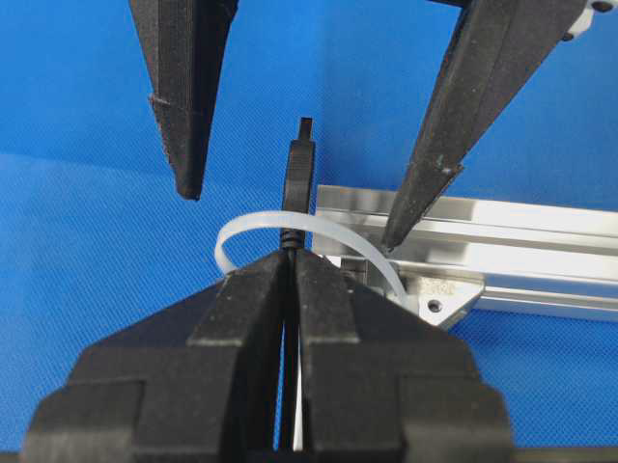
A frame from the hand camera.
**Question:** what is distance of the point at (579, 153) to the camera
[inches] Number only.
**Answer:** 10.5

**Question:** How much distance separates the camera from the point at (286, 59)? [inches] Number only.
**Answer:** 11.4

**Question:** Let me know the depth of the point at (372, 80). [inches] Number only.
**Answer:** 11.2

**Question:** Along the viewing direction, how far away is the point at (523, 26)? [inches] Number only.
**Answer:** 4.7

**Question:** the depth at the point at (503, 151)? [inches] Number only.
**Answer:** 10.4

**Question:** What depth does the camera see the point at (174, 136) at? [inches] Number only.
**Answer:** 5.8

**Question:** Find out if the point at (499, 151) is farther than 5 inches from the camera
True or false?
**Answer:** True

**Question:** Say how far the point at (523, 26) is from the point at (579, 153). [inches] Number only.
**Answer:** 6.5

